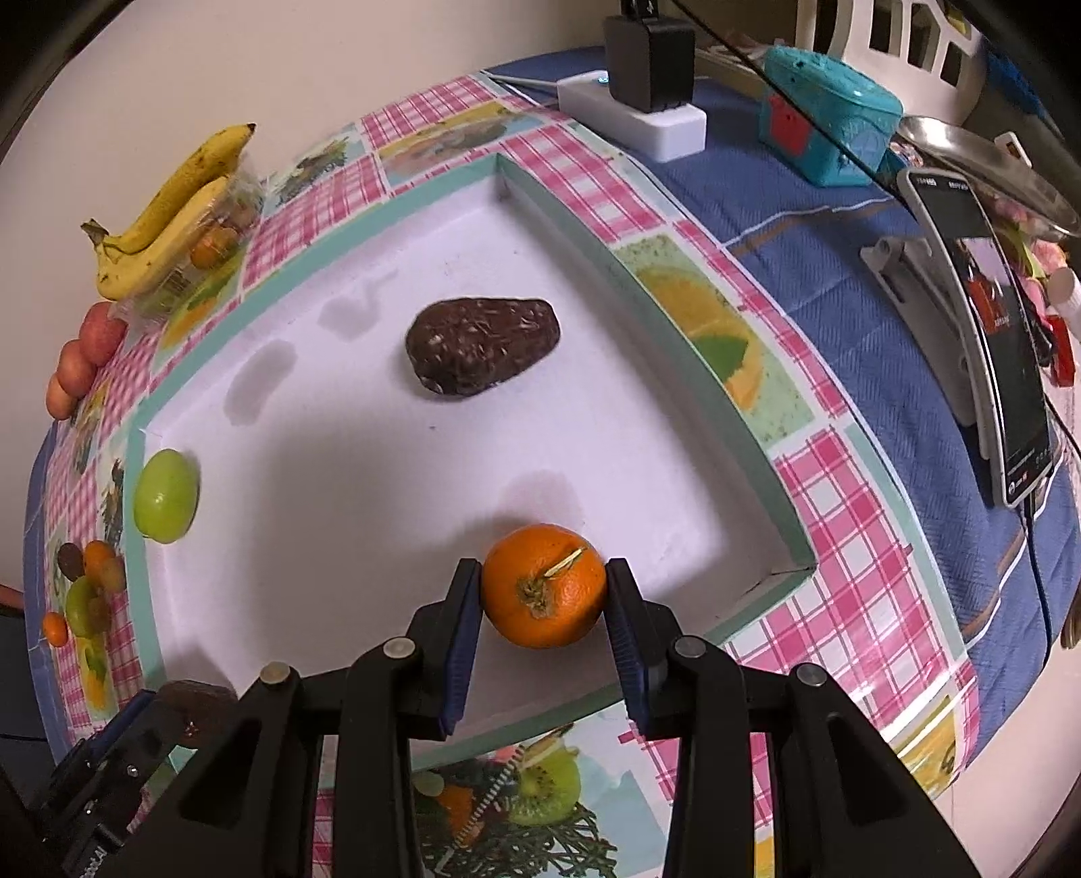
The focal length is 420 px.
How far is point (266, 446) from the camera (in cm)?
17.4
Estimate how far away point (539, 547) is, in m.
0.110
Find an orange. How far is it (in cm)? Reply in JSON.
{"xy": [542, 577], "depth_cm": 10.4}
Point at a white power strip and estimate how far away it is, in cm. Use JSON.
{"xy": [666, 135], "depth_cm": 18.1}
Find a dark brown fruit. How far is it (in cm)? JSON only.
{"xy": [463, 346], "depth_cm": 13.3}
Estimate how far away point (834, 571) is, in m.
0.117
